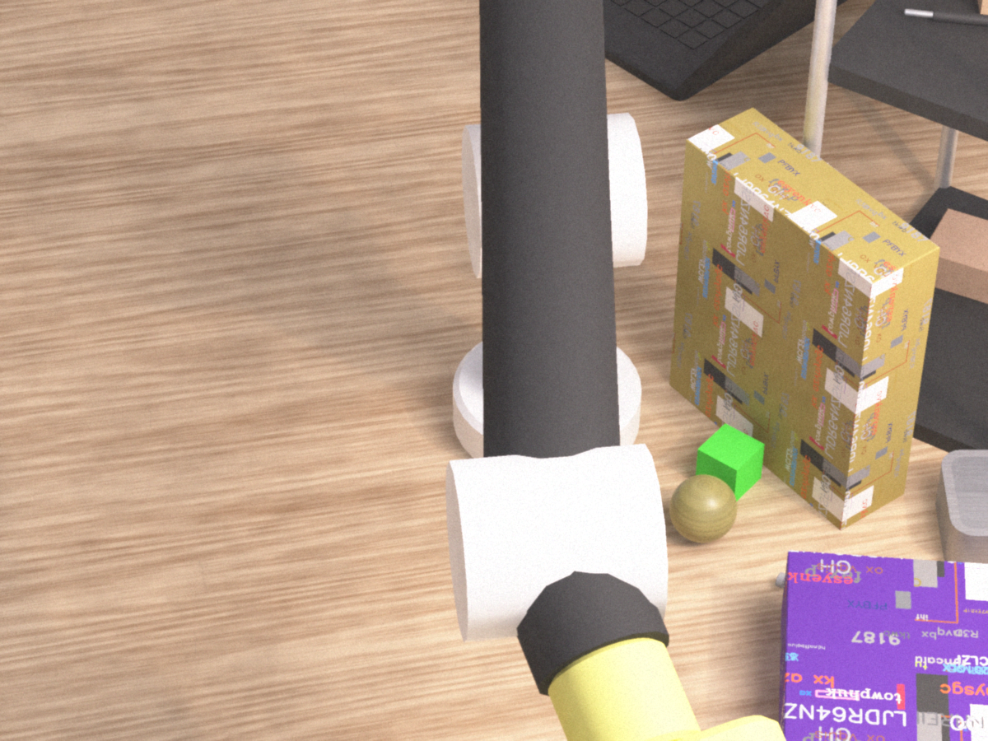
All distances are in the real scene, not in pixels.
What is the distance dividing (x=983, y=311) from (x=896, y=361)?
0.756 ft

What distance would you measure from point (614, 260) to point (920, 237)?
18.6 centimetres

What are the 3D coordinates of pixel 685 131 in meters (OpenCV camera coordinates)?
(0.141, -0.176, 2.175)

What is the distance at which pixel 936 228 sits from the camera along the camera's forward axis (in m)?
2.03

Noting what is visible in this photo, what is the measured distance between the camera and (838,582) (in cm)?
176.8

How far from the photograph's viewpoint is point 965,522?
1.88 meters

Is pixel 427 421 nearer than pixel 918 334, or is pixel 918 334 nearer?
pixel 918 334

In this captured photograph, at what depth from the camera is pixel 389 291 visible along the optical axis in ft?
6.70

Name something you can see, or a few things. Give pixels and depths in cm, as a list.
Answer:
- cube (732, 459): 188.0 cm
- plug (951, 16): 181.7 cm

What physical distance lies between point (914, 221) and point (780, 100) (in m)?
0.18

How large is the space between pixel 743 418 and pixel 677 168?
290 millimetres

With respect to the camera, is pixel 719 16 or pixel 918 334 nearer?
pixel 918 334

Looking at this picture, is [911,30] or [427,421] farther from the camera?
[427,421]

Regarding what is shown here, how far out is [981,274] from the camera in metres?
2.00

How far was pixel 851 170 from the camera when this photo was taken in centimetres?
214.3

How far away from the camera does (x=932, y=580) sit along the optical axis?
177.0cm

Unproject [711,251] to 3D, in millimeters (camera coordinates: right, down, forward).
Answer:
(137, -75, 1862)

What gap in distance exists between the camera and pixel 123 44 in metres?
2.25
